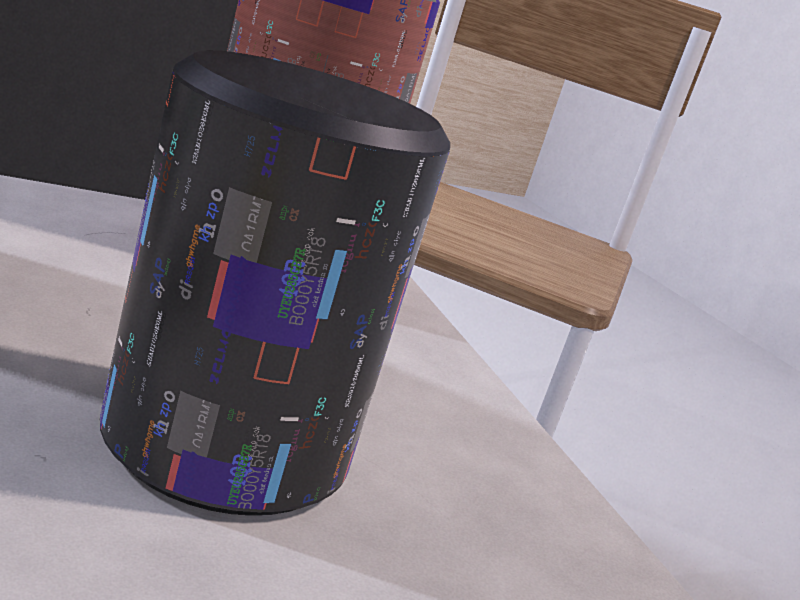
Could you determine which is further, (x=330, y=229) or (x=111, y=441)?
(x=111, y=441)

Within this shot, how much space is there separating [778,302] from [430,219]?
1936mm

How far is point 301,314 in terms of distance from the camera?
23.4 cm

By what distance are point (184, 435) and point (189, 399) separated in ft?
0.034

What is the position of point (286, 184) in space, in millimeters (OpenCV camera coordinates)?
(-26, -27, 221)

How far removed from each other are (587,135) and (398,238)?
3676 mm

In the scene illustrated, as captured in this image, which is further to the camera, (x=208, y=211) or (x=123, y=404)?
(x=123, y=404)

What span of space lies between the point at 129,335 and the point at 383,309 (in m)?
0.067

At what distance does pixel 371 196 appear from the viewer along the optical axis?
228 mm

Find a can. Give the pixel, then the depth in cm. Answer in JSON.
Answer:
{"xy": [265, 281], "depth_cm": 22.9}

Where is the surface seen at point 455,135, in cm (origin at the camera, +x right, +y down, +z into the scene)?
(22.0, -65.2, 381.5)

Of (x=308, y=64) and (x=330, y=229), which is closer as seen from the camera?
(x=330, y=229)

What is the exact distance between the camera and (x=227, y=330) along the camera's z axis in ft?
0.768

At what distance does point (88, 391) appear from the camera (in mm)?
294

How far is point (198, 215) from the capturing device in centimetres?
22.9

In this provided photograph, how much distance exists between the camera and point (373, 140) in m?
0.223

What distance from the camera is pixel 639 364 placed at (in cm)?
251.6

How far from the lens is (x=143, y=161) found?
0.833 meters
